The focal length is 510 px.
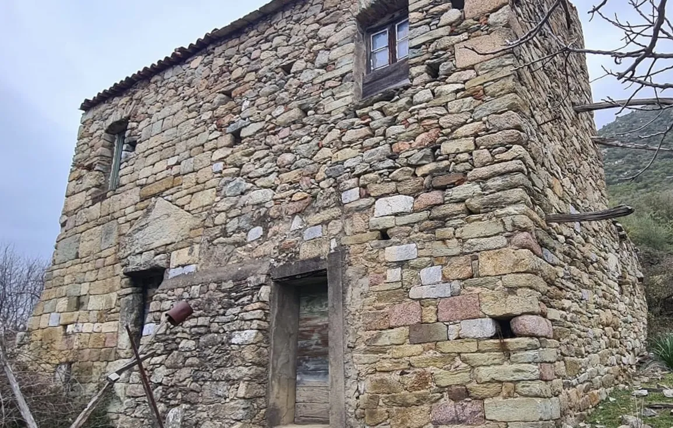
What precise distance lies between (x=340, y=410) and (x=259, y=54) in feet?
13.5

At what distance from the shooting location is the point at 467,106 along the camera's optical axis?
169 inches

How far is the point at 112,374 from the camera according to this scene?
4.20 metres

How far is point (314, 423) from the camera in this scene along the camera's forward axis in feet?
15.3

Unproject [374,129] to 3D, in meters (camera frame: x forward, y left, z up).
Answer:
(4.78, -0.35, 0.79)

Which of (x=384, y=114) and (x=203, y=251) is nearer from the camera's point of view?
(x=384, y=114)

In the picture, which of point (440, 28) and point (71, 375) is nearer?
point (440, 28)

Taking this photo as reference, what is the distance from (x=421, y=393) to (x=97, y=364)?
4367 mm

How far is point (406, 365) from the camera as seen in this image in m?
3.94

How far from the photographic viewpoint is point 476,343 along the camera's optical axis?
3.67 meters

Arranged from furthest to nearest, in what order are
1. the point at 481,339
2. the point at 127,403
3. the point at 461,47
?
the point at 127,403
the point at 461,47
the point at 481,339

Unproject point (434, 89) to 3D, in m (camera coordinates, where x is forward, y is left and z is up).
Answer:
(4.54, -0.86, 1.10)

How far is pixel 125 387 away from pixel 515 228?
4574mm

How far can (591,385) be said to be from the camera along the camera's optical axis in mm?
4434

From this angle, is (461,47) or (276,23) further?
(276,23)

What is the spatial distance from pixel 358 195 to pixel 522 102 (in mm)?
1582

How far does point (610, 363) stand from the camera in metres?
5.18

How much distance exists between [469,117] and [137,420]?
445cm

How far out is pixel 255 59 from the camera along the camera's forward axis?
614cm

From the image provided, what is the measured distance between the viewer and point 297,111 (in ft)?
18.0

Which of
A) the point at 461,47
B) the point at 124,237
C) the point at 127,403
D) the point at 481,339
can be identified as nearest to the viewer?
the point at 481,339

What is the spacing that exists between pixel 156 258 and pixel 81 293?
5.27 feet

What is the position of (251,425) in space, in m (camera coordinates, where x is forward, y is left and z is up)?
(4.57, 0.76, -1.88)
